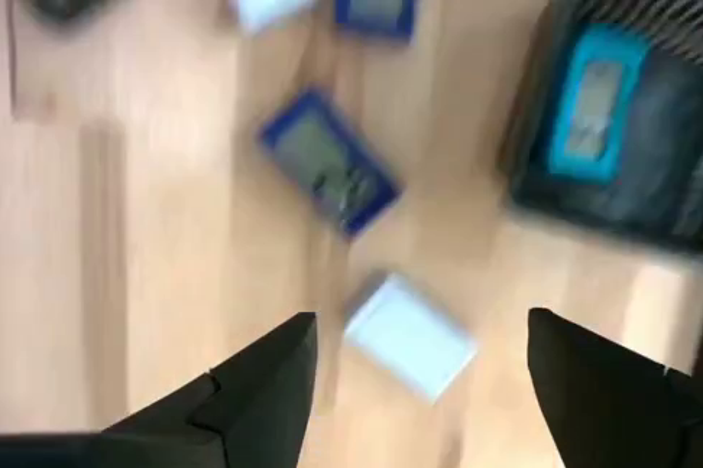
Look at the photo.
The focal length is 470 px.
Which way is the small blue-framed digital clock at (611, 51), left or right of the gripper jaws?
Right
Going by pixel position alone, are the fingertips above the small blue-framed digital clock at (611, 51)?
No
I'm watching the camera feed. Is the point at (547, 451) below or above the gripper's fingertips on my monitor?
Below
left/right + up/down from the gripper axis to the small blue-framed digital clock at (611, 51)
0.092m to the right, 0.069m up
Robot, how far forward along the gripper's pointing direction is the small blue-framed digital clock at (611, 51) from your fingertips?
About 0.141m
